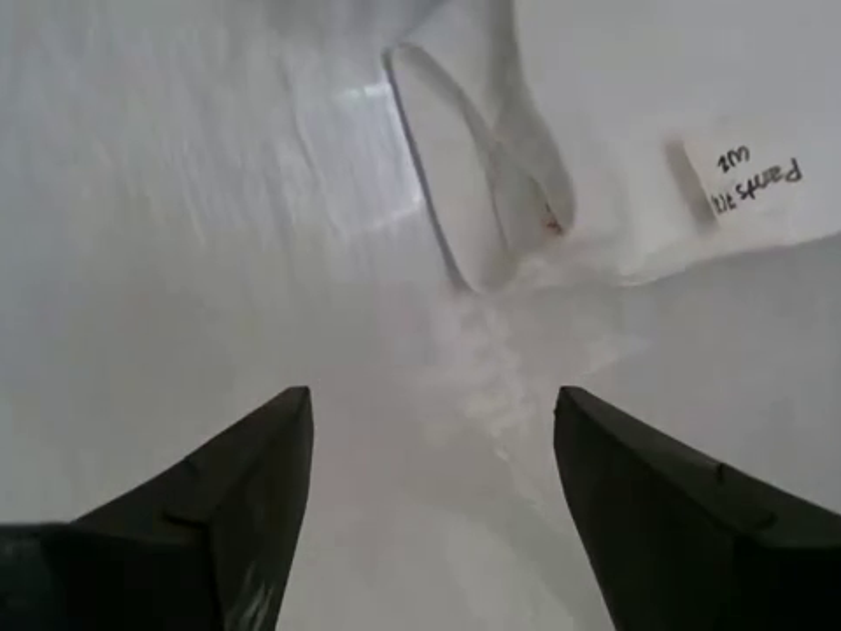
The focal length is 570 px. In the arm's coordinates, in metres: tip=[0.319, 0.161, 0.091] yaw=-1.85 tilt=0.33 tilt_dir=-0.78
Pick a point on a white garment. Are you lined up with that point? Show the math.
White garment: at (791, 76)
Going straight down, the gripper lands at: (368, 353)
Offset right in the picture: about 0.170 m
Offset up in the picture: about 0.105 m
Picture right, in the arm's axes = (cos(yaw), sin(yaw)) = (cos(-1.85), sin(-1.85)) = (-0.276, -0.961)
Picture up, in the arm's axes = (-sin(yaw), cos(yaw)) = (0.961, -0.276)
Move = offset right * picture right + offset up * picture up = 0.170 * (-0.276, -0.961) + 0.105 * (0.961, -0.276) = (0.054, -0.192) m
Target = tip + move = (0.319, 0.161) + (0.054, -0.192) = (0.373, -0.031) m
Distance to move = sqrt(0.054^2 + (-0.192)^2) = 0.199 m
Lined up (within 0.02 m)? 0.199 >= 0.02, so no
